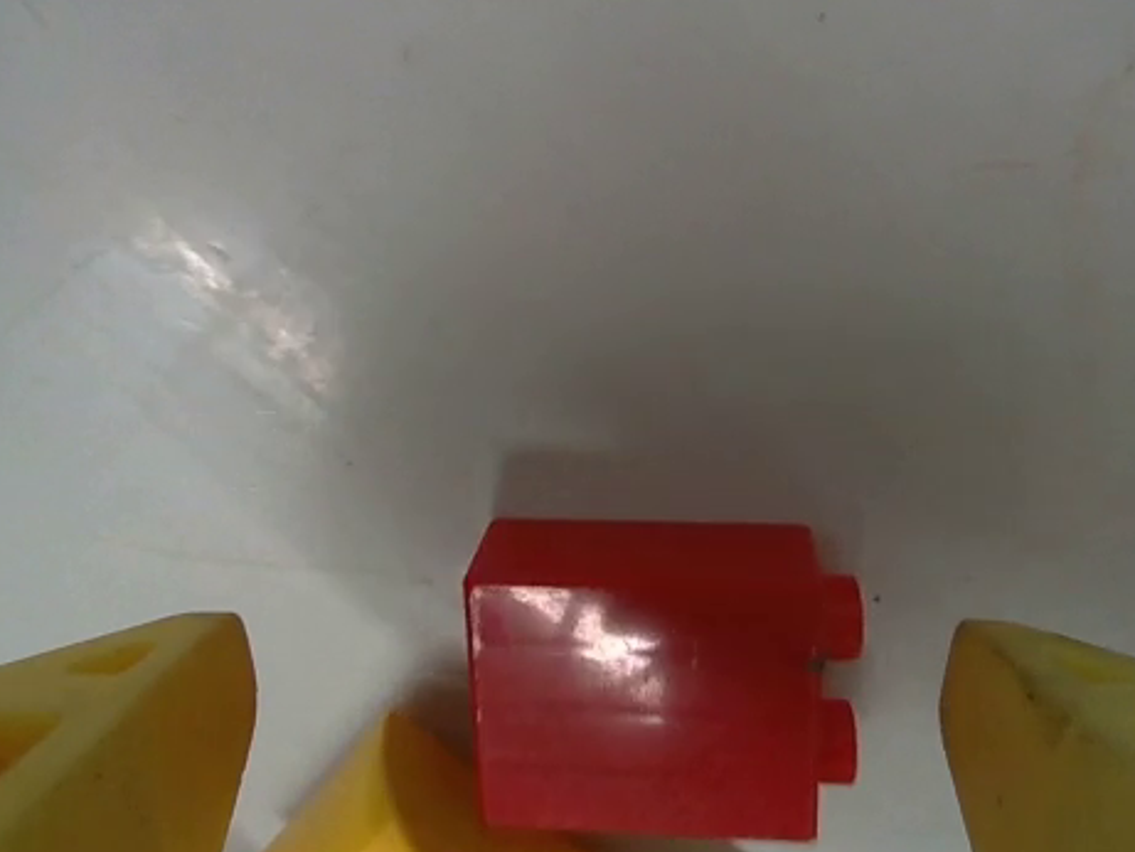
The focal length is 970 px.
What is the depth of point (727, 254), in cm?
10.8
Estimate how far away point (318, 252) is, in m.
0.113
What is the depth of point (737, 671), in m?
0.102
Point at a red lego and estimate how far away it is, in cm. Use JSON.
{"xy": [653, 707], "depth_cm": 10.4}
